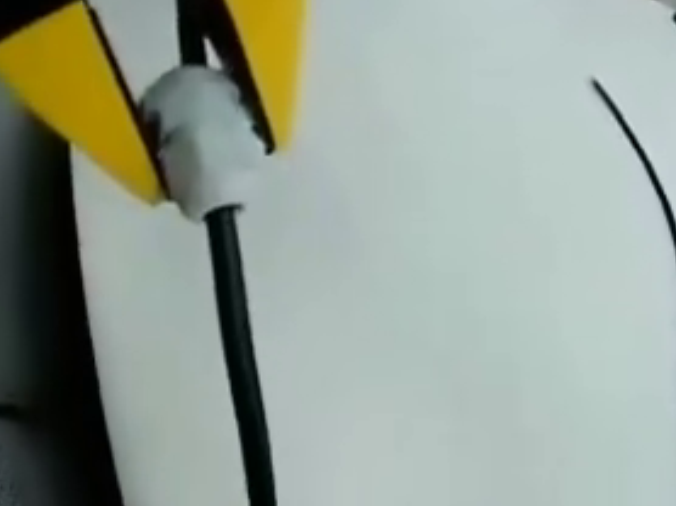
> how wide is the gland @ (203, 130), more than 3.4 cm?
nope
> What depth does the camera see the gland @ (203, 130) at? (Unit: cm)
10.0 cm
